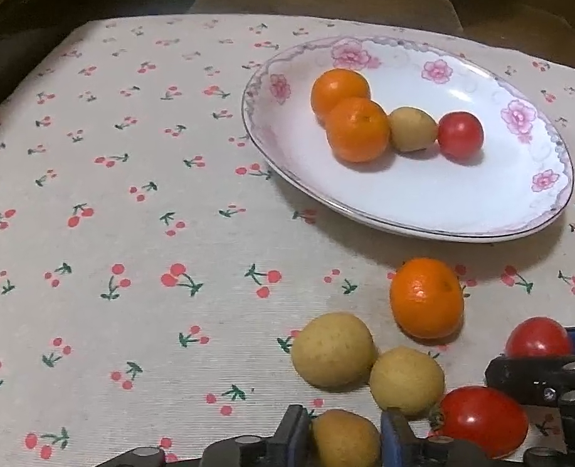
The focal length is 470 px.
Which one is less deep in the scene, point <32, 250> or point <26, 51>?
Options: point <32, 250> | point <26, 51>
point <32, 250>
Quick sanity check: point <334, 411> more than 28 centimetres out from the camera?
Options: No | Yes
No
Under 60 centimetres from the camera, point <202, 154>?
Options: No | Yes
Yes
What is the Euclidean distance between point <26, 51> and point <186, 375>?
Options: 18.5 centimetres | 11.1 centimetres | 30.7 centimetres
30.7 centimetres
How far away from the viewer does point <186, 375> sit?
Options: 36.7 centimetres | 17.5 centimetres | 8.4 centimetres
17.5 centimetres
